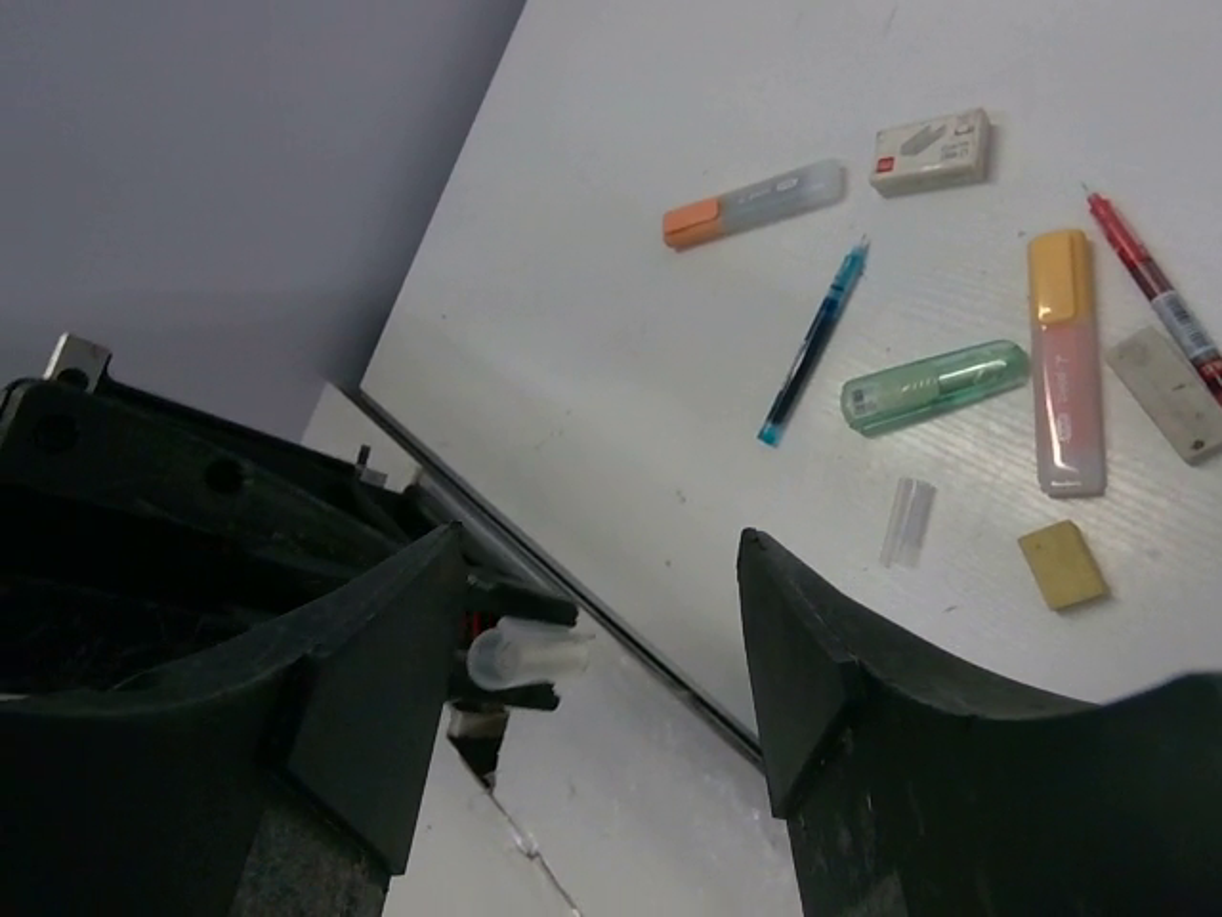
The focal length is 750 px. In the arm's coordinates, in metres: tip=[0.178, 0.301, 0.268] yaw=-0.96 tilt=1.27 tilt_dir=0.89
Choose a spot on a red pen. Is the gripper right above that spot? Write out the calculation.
Red pen: at (1180, 323)
Going straight down, the gripper lands at: (985, 621)
Error right in the picture ≈ 0.092 m
Error up in the picture ≈ 0.112 m
Picture right, in the arm's axes = (cos(yaw), sin(yaw)) = (cos(-0.96), sin(-0.96)) = (0.574, -0.819)
Picture up, in the arm's axes = (-sin(yaw), cos(yaw)) = (0.819, 0.574)
Move = error right * picture right + error up * picture up = 0.092 * (0.574, -0.819) + 0.112 * (0.819, 0.574) = (0.145, -0.011) m
Goal = tip + move = (0.178, 0.301) + (0.145, -0.011) = (0.323, 0.290) m
Distance to move = sqrt(0.145^2 + (-0.011)^2) = 0.145 m
Lined up (within 0.02 m)? 0.145 >= 0.02, so no
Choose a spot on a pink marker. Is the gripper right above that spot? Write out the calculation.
Pink marker: at (1058, 256)
Going straight down, the gripper lands at: (985, 621)
Error right in the picture ≈ 0.055 m
Error up in the picture ≈ 0.152 m
Picture right, in the arm's axes = (cos(yaw), sin(yaw)) = (cos(-0.96), sin(-0.96)) = (0.574, -0.819)
Picture up, in the arm's axes = (-sin(yaw), cos(yaw)) = (0.819, 0.574)
Move = error right * picture right + error up * picture up = 0.055 * (0.574, -0.819) + 0.152 * (0.819, 0.574) = (0.156, 0.042) m
Goal = tip + move = (0.178, 0.301) + (0.156, 0.042) = (0.334, 0.343) m
Distance to move = sqrt(0.156^2 + 0.042^2) = 0.162 m
Lined up (within 0.02 m)? 0.162 >= 0.02, so no
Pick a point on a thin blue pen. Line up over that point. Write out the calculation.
Thin blue pen: at (846, 277)
Going straight down, the gripper lands at: (985, 621)
Error right in the picture ≈ -0.045 m
Error up in the picture ≈ 0.182 m
Picture right, in the arm's axes = (cos(yaw), sin(yaw)) = (cos(-0.96), sin(-0.96)) = (0.574, -0.819)
Picture up, in the arm's axes = (-sin(yaw), cos(yaw)) = (0.819, 0.574)
Move = error right * picture right + error up * picture up = -0.045 * (0.574, -0.819) + 0.182 * (0.819, 0.574) = (0.123, 0.141) m
Goal = tip + move = (0.178, 0.301) + (0.123, 0.141) = (0.301, 0.442) m
Distance to move = sqrt(0.123^2 + 0.141^2) = 0.187 m
Lined up before moving (within 0.02 m)? 0.187 >= 0.02, so no
